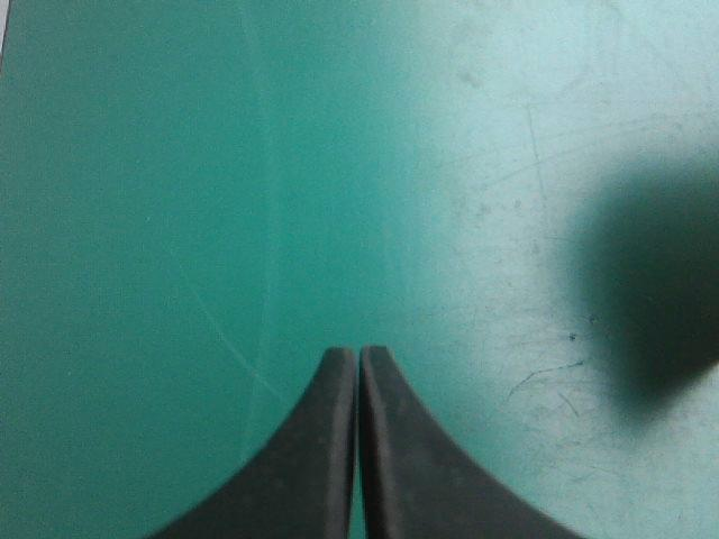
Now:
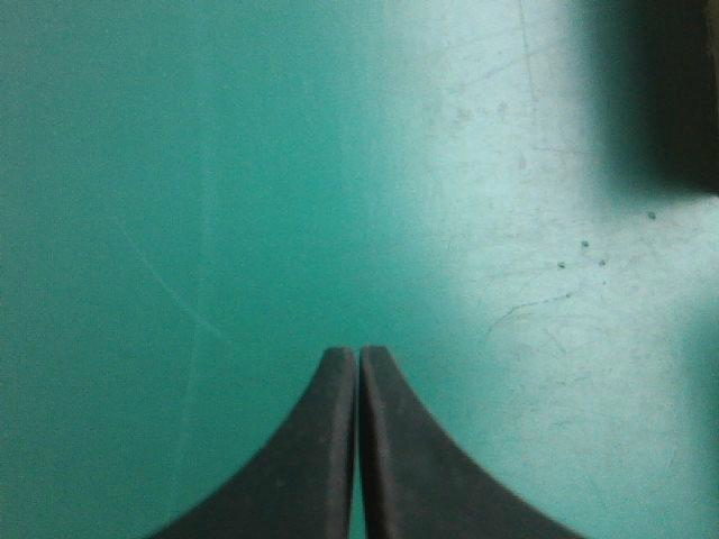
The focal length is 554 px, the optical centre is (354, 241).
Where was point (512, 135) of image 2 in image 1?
[527, 226]
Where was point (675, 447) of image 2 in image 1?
[682, 505]
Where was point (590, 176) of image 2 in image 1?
[594, 262]
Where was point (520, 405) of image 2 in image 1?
[540, 463]
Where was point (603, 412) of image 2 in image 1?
[615, 471]
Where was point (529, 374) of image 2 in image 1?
[547, 434]
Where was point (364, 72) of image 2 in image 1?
[404, 173]
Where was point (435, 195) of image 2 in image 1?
[462, 274]
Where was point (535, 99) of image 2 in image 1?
[545, 198]
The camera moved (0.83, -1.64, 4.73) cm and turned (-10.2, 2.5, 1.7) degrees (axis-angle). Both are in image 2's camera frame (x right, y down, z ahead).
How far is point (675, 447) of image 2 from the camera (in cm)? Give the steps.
In image 1: (682, 505)
Lens distortion: small
Corrected for the turn = (682, 505) rotated by (10.2, -2.5, -1.7) degrees = (637, 379)
Shift in y = 379 - 447 = -68 px
Pixels from centre = 379 - 241 = 138 px
Depth = (focal length · move down - pixels from centre · move ahead) / shift = (554 · (-1.64) - 138 · 4.73) / (-68) = (-908.56 - 652.74) / (-68) = -1561.3 / (-68) = 23.0 cm
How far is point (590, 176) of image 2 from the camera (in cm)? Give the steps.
In image 1: (594, 262)
Lens distortion: small
Corrected for the turn = (594, 262) rotated by (10.2, -2.5, -1.7) degrees = (567, 157)
Shift in x = 567 - 590 = -23 px
Pixels from centre = 567 - 354 = 213 px
Depth = (focal length · move right - pixels from centre · move ahead) / shift = (554 · 0.83 - 213 · 4.73) / (-23) = (459.82 - 1007.49) / (-23) = -547.67 / (-23) = 23.8 cm
